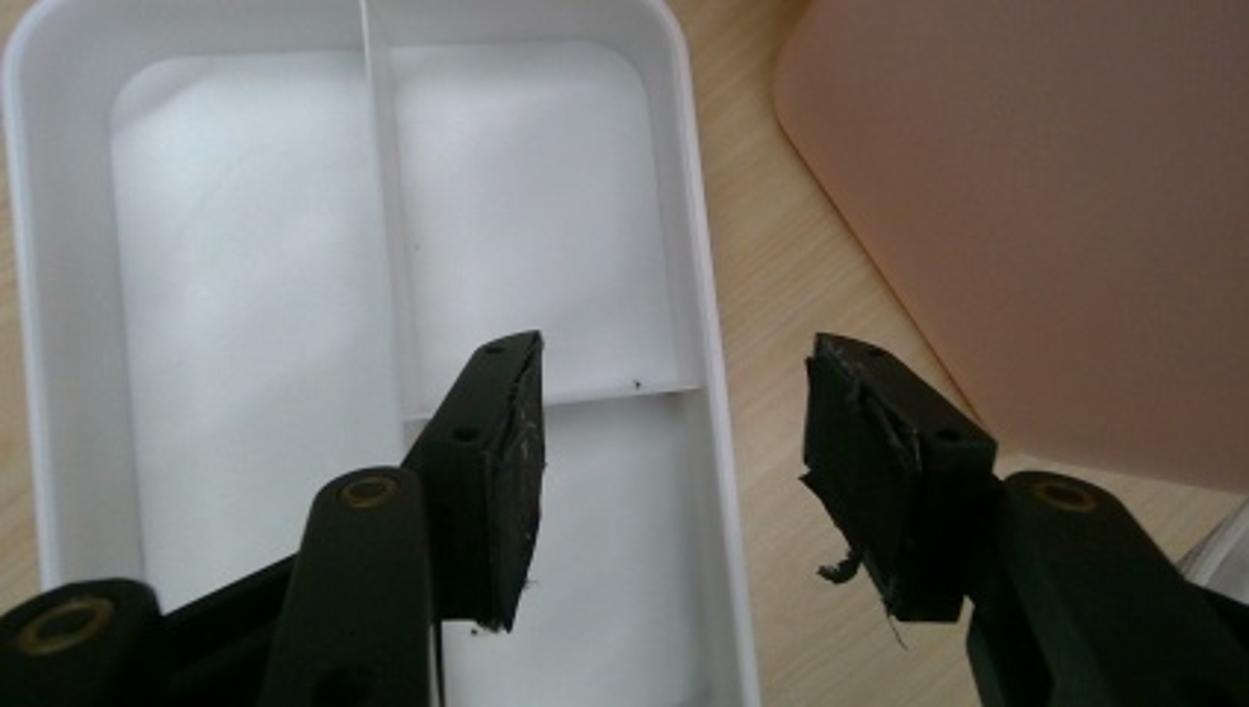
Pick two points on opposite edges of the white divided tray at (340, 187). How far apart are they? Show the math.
True size ≈ 16.1 cm
Edges: (27, 353), (720, 353)
Size in pixels = 720 - 27 = 693 px
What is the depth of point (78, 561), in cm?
15.1
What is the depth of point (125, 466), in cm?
16.8
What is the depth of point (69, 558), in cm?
14.8
